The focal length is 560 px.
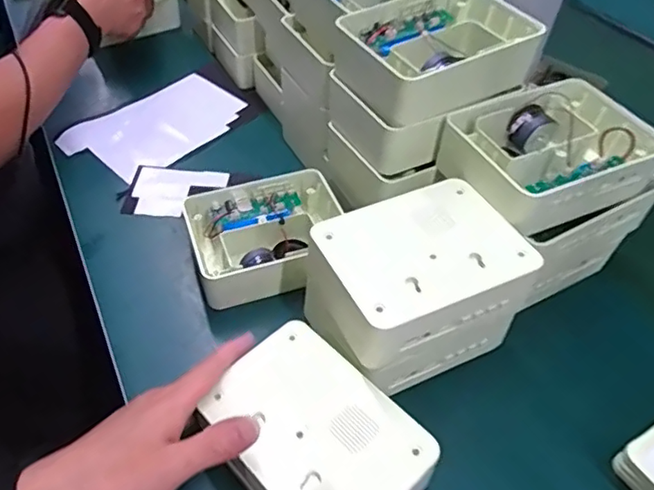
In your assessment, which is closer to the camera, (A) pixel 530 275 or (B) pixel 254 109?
(A) pixel 530 275

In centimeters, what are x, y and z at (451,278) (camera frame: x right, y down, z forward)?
(8.4, 2.3, 39.3)

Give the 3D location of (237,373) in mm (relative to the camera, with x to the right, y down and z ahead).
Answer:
(-64, 92, 392)

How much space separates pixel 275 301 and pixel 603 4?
2.302ft

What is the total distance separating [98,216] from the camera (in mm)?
559

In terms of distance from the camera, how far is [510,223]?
0.427 meters

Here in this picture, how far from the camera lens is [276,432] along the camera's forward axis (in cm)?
36.5

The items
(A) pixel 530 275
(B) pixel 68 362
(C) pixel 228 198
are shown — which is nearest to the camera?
(A) pixel 530 275

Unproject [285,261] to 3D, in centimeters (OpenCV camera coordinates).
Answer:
(-3.6, 1.5, 48.0)

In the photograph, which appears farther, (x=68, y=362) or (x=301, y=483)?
(x=68, y=362)

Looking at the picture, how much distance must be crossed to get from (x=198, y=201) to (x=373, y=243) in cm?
20.0

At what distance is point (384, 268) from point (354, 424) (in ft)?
0.349

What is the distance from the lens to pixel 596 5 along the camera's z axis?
2.811ft

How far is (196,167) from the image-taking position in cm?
63.0

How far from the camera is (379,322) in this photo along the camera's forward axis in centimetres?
36.6

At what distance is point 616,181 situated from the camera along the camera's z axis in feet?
1.464

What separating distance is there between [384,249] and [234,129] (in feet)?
1.116

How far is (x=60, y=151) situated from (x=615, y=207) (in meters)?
0.568

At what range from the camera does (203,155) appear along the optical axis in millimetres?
638

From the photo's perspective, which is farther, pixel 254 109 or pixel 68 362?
pixel 68 362

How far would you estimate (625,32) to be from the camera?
815 millimetres

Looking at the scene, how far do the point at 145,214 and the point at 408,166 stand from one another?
274 mm

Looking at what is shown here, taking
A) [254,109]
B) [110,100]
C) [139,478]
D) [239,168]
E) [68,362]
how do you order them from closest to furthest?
[139,478] → [239,168] → [254,109] → [110,100] → [68,362]
